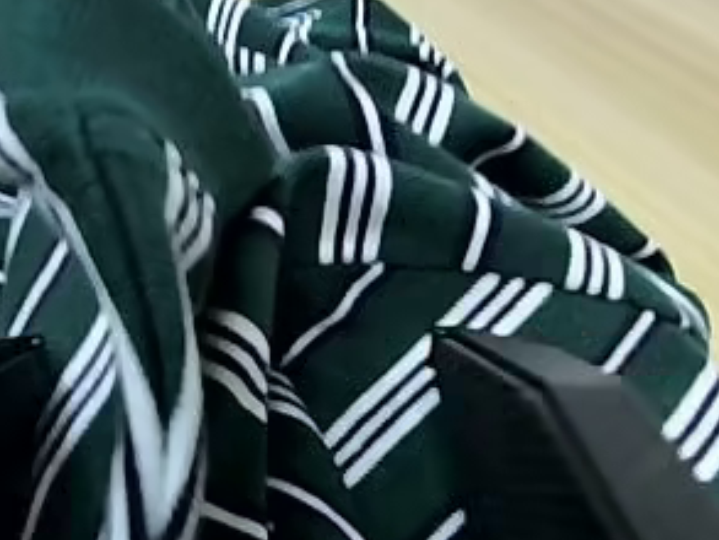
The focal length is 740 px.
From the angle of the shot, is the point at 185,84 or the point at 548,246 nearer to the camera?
the point at 185,84

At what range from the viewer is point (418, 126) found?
0.165 m

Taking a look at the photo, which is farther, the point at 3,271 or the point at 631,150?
the point at 631,150

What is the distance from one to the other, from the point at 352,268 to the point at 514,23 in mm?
172

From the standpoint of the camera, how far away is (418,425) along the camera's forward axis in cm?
12.1

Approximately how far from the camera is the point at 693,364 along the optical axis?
146mm

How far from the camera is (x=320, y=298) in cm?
13.2

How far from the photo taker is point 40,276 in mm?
101

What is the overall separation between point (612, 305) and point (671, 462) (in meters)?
0.083

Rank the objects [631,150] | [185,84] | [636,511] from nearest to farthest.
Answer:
1. [636,511]
2. [185,84]
3. [631,150]

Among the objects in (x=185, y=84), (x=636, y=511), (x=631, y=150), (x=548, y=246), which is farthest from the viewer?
(x=631, y=150)

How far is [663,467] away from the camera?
6.8 cm

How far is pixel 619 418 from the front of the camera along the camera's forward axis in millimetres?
74

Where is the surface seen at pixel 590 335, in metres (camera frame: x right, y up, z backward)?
(0.042, -0.012, -0.144)

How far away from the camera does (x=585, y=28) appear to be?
28.0 centimetres

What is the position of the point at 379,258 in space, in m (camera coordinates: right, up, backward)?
(0.003, 0.002, -0.138)

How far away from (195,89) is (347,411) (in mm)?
57

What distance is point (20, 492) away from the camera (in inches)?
3.32

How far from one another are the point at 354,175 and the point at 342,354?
0.033 metres

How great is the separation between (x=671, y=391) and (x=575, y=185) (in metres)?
0.054

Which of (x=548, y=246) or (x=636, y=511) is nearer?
(x=636, y=511)

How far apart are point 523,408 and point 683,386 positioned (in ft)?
0.257

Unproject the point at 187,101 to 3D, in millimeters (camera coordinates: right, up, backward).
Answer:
(-26, 26, -112)
